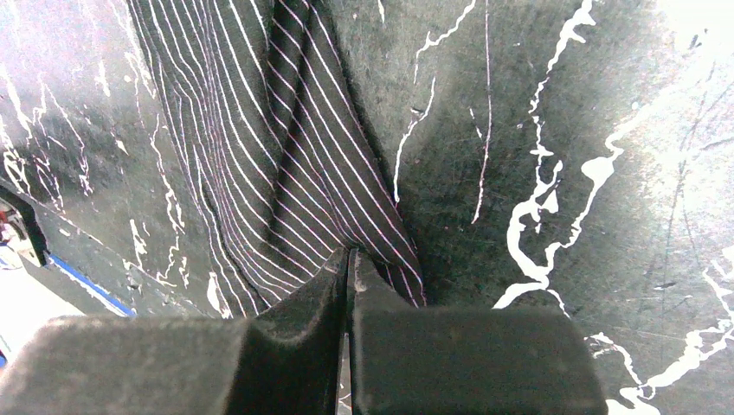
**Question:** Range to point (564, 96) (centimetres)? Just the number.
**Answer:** 9.7

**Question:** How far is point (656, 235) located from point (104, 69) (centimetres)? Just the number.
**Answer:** 23.2

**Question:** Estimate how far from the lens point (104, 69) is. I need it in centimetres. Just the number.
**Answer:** 17.8

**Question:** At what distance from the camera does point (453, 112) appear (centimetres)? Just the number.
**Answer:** 11.2

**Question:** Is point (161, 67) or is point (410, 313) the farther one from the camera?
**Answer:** point (161, 67)

